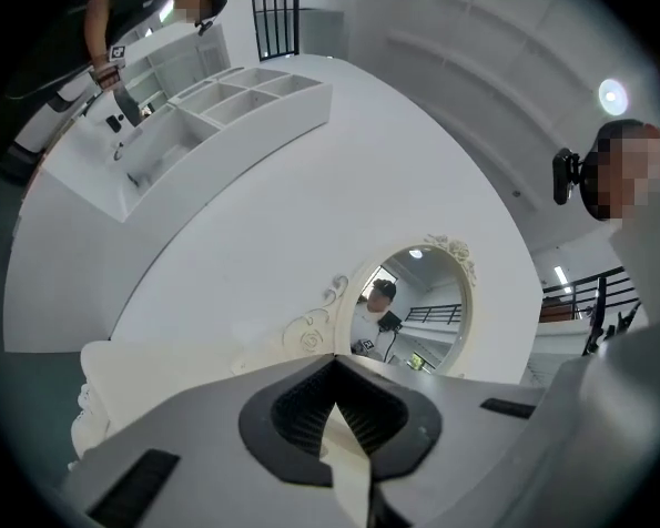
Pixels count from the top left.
What's the range from the camera to the point at [333, 307]? No need to be exact. Answer: 52 cm
How long would a straight line from the point at [336, 142] to the point at [333, 307] be? No need to be exact. Answer: 86 cm
Find out if the point at [423, 305] is farther than 29 cm from the camera Answer: yes
how much deeper in the frame is the point at [312, 204] than the point at [244, 342]
No need to be exact. Answer: 18 cm
